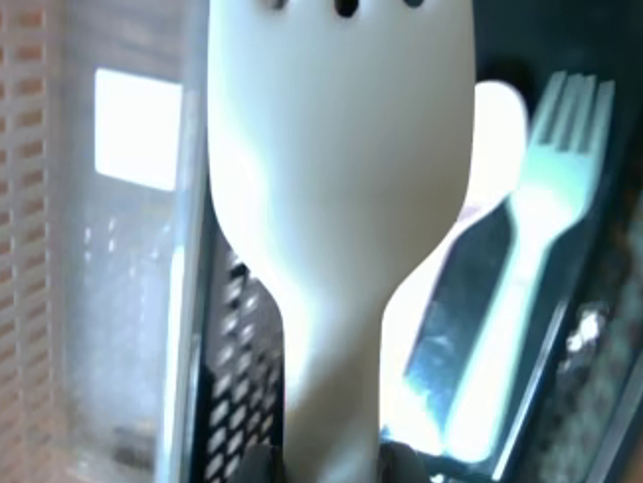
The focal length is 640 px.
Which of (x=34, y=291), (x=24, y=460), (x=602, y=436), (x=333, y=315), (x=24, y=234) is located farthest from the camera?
(x=24, y=460)

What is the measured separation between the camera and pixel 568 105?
0.216 meters

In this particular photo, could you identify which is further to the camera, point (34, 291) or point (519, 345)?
point (34, 291)

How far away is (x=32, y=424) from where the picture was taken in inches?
12.92

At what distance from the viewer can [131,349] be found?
318 millimetres

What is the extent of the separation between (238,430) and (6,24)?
17.2 centimetres

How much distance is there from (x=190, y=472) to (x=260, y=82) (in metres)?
0.162

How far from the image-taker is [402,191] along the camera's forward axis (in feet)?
0.288

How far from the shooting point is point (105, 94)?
0.274m

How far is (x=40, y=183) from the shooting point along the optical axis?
275mm

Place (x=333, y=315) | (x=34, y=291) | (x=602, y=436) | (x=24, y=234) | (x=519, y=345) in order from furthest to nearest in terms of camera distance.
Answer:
1. (x=34, y=291)
2. (x=24, y=234)
3. (x=519, y=345)
4. (x=602, y=436)
5. (x=333, y=315)

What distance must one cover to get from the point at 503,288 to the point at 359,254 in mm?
170

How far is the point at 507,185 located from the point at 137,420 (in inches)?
8.81

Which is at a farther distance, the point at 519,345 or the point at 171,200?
the point at 171,200

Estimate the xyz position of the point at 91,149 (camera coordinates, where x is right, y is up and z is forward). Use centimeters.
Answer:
(-10.1, 4.1, 28.5)

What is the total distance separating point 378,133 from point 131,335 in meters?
0.256

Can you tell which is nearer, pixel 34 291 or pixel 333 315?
pixel 333 315

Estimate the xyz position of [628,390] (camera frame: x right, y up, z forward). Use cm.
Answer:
(7.7, -3.7, 15.9)

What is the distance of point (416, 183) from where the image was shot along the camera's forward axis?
0.088 m

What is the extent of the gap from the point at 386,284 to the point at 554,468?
151mm

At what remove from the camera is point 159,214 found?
0.935 ft

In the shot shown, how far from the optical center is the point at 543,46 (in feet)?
0.700

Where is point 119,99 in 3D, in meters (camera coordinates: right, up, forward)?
(-0.085, 0.059, 0.272)
